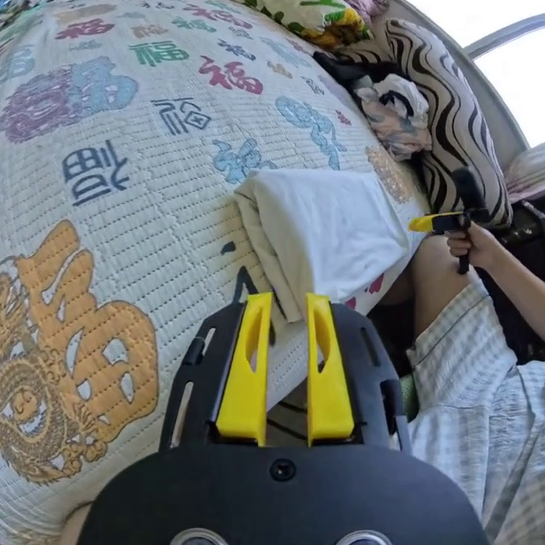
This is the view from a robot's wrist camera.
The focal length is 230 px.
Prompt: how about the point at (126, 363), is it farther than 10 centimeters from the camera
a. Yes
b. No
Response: a.

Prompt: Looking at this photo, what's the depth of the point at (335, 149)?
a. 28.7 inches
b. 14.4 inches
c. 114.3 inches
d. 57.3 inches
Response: b.

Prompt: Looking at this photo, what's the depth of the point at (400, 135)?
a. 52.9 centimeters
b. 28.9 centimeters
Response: a.

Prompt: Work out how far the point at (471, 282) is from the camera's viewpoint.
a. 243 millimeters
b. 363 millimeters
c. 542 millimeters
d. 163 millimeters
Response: b.

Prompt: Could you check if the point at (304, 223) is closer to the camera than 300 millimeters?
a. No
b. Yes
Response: b.

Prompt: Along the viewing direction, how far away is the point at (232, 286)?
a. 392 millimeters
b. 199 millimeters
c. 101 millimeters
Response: b.

